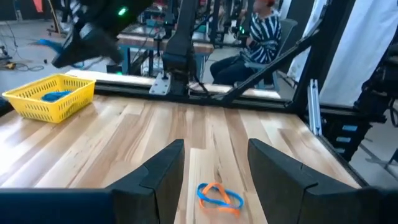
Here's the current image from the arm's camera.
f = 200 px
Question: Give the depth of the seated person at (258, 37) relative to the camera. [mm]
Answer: 1649 mm

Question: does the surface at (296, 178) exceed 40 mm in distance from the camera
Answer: Yes

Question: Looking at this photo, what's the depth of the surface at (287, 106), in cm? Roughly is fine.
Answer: 60 cm

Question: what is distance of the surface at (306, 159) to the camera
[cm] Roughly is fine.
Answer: 42 cm

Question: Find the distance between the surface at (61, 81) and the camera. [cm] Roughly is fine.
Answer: 53 cm

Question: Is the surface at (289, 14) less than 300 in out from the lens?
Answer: Yes

